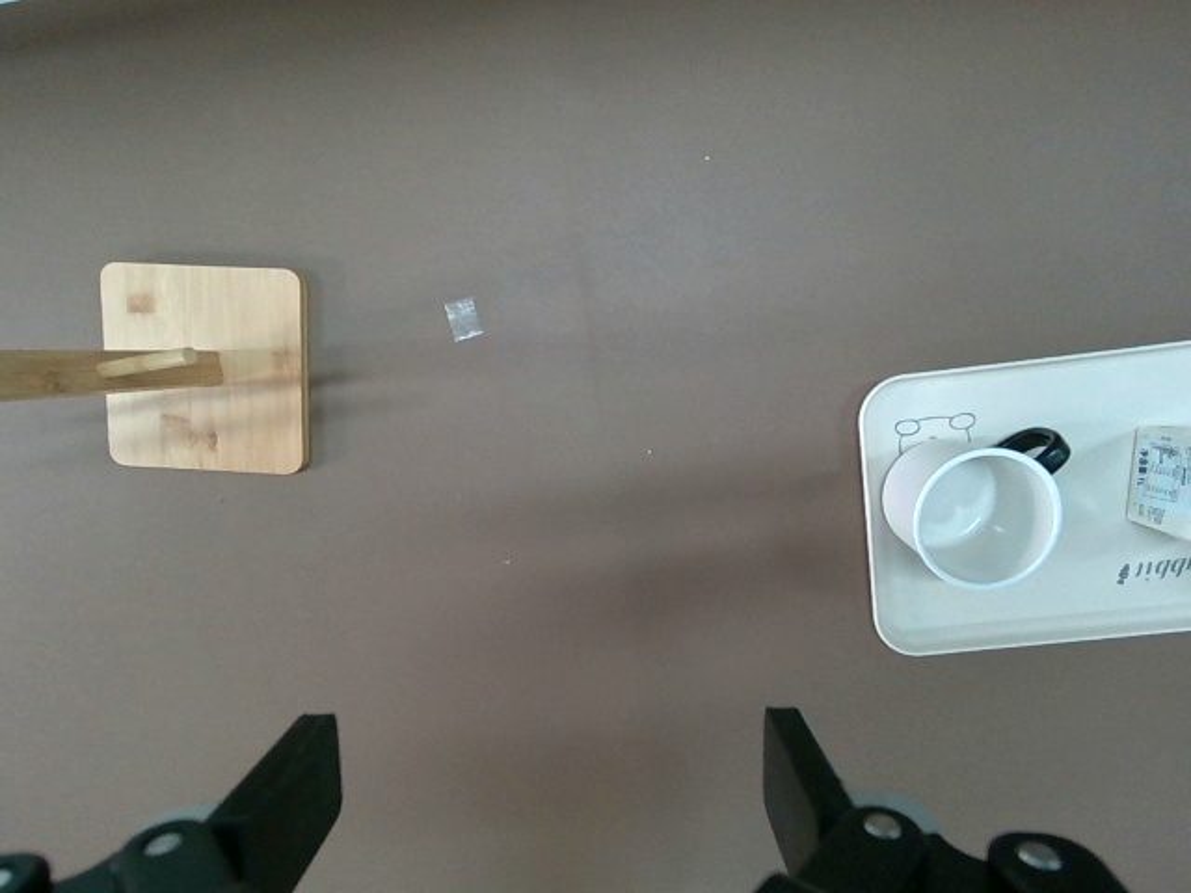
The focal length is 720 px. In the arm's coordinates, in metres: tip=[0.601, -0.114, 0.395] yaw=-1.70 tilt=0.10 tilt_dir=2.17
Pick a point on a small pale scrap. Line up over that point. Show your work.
Small pale scrap: at (462, 320)
Where the gripper would land: (627, 455)
Offset right in the picture ≈ -0.125 m
Offset up in the picture ≈ 0.105 m
Picture right, in the arm's axes = (cos(yaw), sin(yaw)) = (cos(-1.70), sin(-1.70)) = (-0.129, -0.992)
Picture up, in the arm's axes = (-sin(yaw), cos(yaw)) = (0.992, -0.129)
Move = offset right · picture right + offset up · picture up = -0.125 · (-0.129, -0.992) + 0.105 · (0.992, -0.129) = (0.120, 0.110) m
Goal = tip + move = (0.601, -0.114) + (0.120, 0.110) = (0.721, -0.004) m
Distance to move = √(0.120² + 0.110²) = 0.163 m
Lined up before the move (within 0.02 m)? 0.163 ≥ 0.02, so no
